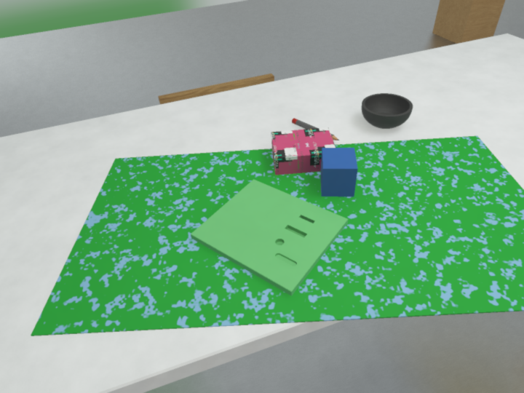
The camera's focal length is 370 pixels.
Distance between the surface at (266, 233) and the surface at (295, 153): 146 millimetres
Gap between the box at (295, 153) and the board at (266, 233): 33 millimetres
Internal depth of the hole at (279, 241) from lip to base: 5 millimetres
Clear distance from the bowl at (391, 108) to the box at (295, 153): 82 millimetres
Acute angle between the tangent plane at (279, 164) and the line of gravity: 0°
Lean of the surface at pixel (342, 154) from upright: 90°
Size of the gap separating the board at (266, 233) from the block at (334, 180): 27 millimetres
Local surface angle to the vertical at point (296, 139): 90°
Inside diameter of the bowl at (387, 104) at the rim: 75 millimetres
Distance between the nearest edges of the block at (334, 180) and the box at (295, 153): 8 millimetres
